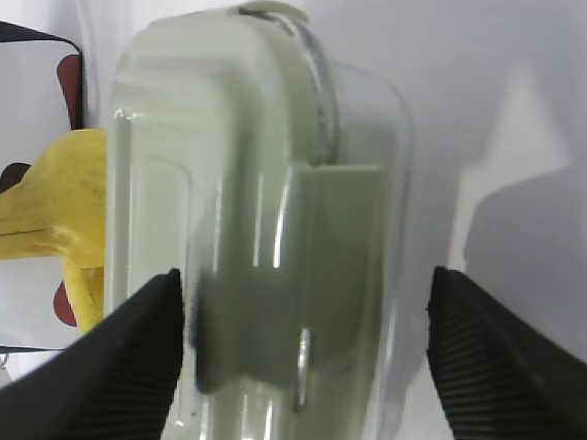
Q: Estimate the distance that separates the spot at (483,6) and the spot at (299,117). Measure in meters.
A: 0.073 metres.
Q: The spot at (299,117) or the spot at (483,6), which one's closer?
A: The spot at (299,117).
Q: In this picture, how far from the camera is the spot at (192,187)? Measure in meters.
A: 0.118 metres.
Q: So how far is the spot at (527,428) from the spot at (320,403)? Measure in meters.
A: 0.047 metres.
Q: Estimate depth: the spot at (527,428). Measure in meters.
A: 0.073 metres.
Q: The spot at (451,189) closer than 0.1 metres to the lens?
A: No.
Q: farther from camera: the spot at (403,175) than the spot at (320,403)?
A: Yes.
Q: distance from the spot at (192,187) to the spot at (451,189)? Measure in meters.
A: 0.076 metres.
